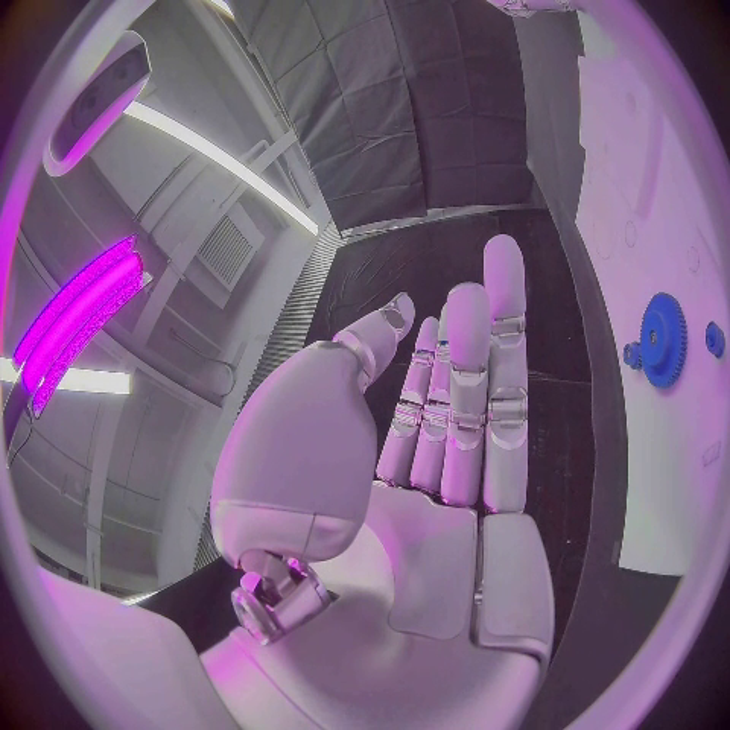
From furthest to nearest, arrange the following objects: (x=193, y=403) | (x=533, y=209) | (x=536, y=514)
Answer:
(x=193, y=403)
(x=533, y=209)
(x=536, y=514)

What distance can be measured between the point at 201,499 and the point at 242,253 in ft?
5.532

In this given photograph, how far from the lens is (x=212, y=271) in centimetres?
136.9

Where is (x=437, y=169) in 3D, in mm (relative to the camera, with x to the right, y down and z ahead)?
(357, -814, 843)

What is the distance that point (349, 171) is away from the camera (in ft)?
3.178

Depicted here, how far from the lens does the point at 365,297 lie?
1.028m

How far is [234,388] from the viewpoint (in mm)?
1327

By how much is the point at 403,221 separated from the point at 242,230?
1481mm

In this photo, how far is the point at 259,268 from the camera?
69.52 inches

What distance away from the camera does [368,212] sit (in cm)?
117.3

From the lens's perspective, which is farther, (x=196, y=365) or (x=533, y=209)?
(x=196, y=365)

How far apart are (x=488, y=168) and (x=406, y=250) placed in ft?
1.854

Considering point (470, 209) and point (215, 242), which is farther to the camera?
point (215, 242)

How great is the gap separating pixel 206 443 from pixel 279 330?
35.40 inches

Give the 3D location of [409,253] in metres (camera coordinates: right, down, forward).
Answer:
(0.222, -0.482, 1.016)

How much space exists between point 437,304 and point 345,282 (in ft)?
1.876

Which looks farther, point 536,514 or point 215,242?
point 215,242

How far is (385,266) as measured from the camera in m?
1.055

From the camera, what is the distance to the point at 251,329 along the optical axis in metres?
1.558

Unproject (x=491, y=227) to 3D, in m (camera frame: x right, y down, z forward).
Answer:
(0.621, -0.559, 0.834)

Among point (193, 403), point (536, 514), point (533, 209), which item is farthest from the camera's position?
point (193, 403)

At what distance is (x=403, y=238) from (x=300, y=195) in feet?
5.915

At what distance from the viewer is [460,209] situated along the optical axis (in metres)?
0.977
